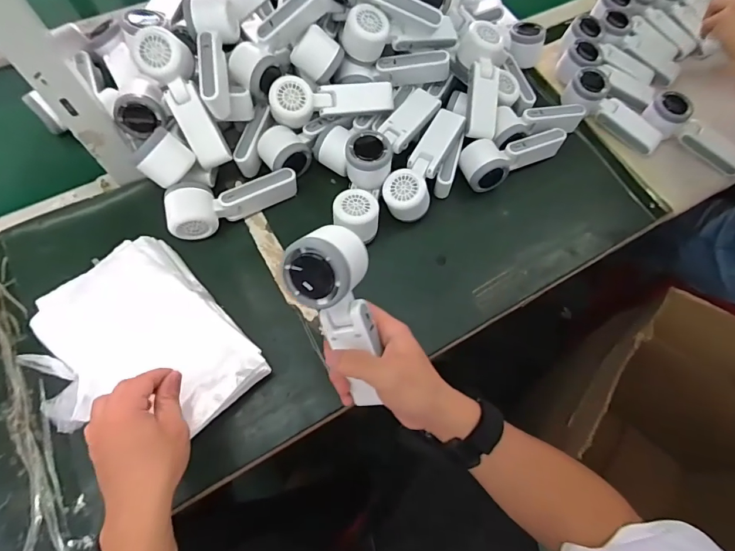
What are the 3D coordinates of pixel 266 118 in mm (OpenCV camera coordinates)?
(-140, -220, 603)

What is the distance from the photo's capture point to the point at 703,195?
2.042 ft

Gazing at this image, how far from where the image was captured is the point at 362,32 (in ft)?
1.83

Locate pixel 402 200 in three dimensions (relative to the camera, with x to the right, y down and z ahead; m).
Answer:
(0.046, -0.097, 0.544)

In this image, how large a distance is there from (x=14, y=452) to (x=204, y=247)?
0.954 feet

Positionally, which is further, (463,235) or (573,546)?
(463,235)

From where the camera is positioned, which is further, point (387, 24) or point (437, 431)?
point (387, 24)

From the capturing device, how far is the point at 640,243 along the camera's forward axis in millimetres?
929

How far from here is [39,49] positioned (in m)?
0.43

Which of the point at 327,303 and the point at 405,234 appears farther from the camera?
the point at 405,234

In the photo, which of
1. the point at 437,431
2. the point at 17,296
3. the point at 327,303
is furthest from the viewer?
the point at 17,296

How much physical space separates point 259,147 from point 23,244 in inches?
12.36

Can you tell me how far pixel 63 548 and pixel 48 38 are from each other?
500 mm

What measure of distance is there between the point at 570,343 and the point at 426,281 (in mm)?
1008

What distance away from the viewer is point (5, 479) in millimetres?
463

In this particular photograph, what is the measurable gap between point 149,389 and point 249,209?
270 mm

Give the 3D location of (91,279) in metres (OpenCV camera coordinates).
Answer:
(-0.311, 0.004, 0.502)

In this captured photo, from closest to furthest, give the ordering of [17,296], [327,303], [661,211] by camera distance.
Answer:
1. [327,303]
2. [17,296]
3. [661,211]

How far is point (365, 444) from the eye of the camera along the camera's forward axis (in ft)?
2.13

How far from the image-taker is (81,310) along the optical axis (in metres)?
0.49

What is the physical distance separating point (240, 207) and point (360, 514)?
47.3 centimetres

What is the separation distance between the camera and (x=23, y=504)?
0.45 metres

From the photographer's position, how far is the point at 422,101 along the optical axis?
577 mm
